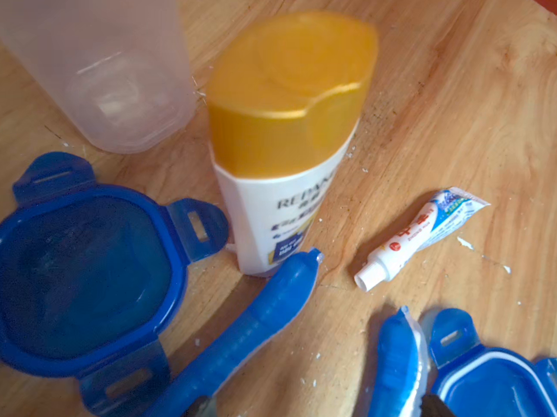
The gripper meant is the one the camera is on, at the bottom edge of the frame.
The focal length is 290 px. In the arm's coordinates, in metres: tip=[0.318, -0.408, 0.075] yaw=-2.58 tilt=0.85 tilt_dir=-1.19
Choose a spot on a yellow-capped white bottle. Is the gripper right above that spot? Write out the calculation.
Yellow-capped white bottle: at (292, 73)
Spot straight below the gripper: (296, 393)
Gap right in the image ≈ -0.019 m
Gap up in the image ≈ 0.062 m
Image right, in the arm's axes = (cos(yaw), sin(yaw)) = (cos(-2.58), sin(-2.58)) = (-0.846, -0.533)
Image up, in the arm's axes = (-sin(yaw), cos(yaw)) = (0.533, -0.846)
Move = gap right × image right + gap up × image up = -0.019 × (-0.846, -0.533) + 0.062 × (0.533, -0.846) = (0.049, -0.042) m
New position = tip + move = (0.318, -0.408) + (0.049, -0.042) = (0.367, -0.450) m
Length of the move = √(0.049² + (-0.042)²) = 0.065 m
Lined up (within 0.02 m)? 0.065 ≥ 0.02, so no
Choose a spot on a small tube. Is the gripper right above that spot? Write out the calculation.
Small tube: at (453, 205)
Spot straight below the gripper: (296, 393)
Gap right in the image ≈ 0.095 m
Gap up in the image ≈ 0.100 m
Image right, in the arm's axes = (cos(yaw), sin(yaw)) = (cos(-2.58), sin(-2.58)) = (-0.846, -0.533)
Image up, in the arm's axes = (-sin(yaw), cos(yaw)) = (0.533, -0.846)
Move = gap right × image right + gap up × image up = 0.095 × (-0.846, -0.533) + 0.100 × (0.533, -0.846) = (-0.027, -0.135) m
New position = tip + move = (0.318, -0.408) + (-0.027, -0.135) = (0.291, -0.543) m
Length of the move = √((-0.027)² + (-0.135)²) = 0.138 m
Lined up (within 0.02 m)? 0.138 ≥ 0.02, so no
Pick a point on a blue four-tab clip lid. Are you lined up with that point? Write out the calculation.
Blue four-tab clip lid: at (67, 299)
Spot straight below the gripper: (296, 393)
Gap right in the image ≈ -0.106 m
Gap up in the image ≈ 0.038 m
Image right, in the arm's axes = (cos(yaw), sin(yaw)) = (cos(-2.58), sin(-2.58)) = (-0.846, -0.533)
Image up, in the arm's axes = (-sin(yaw), cos(yaw)) = (0.533, -0.846)
Move = gap right × image right + gap up × image up = -0.106 × (-0.846, -0.533) + 0.038 × (0.533, -0.846) = (0.110, 0.024) m
New position = tip + move = (0.318, -0.408) + (0.110, 0.024) = (0.428, -0.384) m
Length of the move = √(0.110² + 0.024²) = 0.113 m
Lined up (within 0.02 m)? 0.113 ≥ 0.02, so no
